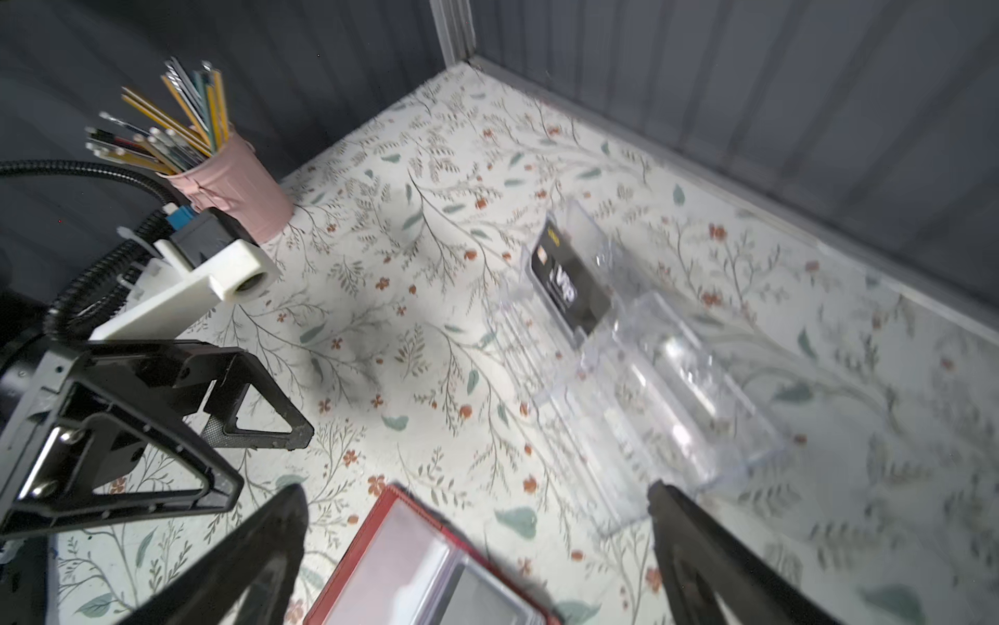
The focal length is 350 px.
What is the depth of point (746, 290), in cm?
32.0
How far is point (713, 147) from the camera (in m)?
0.391
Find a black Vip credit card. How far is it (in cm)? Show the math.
Position in the image: (580, 300)
Opposite edges: (539, 242), (597, 323)
Size in pixels = sqrt((597 - 539)**2 + (323 - 242)**2) = 100 px
Physical size ~ 7.8 cm
Depth = focal length * physical size / size in pixels = 350 * 7.8 / 100 = 27.3 cm
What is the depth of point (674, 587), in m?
0.090
